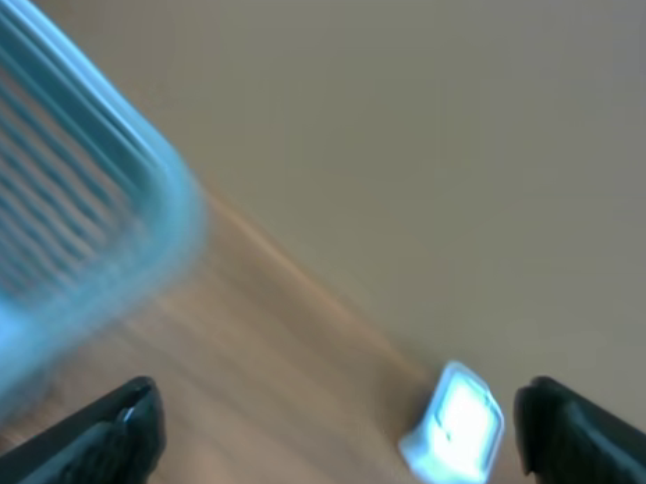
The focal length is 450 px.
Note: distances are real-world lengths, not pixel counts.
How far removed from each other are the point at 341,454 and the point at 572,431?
519 mm

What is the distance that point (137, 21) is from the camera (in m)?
0.561

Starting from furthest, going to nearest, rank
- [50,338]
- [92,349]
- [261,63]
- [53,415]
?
[261,63] > [92,349] > [53,415] > [50,338]

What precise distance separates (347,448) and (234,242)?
31.1cm

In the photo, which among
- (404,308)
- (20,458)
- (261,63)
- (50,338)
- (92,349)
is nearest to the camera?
(20,458)

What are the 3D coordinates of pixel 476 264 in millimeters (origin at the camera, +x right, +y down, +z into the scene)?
(194, 29, 560)

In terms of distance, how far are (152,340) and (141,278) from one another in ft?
1.000

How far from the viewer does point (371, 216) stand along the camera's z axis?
58.3cm

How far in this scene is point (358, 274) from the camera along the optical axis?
25.36 inches

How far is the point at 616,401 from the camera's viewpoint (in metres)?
0.588

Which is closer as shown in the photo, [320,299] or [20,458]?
[20,458]

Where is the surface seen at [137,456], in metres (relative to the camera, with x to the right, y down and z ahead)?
(-0.036, 0.041, 0.088)

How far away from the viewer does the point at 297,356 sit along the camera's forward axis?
1.941ft

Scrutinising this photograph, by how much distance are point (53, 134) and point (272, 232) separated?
383 mm

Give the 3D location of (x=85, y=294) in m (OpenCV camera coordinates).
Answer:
(-0.107, 0.024, 0.208)

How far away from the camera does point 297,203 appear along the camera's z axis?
61.8cm

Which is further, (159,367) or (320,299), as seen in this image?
(320,299)

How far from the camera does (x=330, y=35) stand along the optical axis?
1.569 feet

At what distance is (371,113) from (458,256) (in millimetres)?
209

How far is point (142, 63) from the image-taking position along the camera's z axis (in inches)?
23.32

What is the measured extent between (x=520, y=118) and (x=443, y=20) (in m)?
0.124

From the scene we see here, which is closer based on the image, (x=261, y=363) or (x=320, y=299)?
(x=261, y=363)

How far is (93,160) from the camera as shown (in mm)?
291
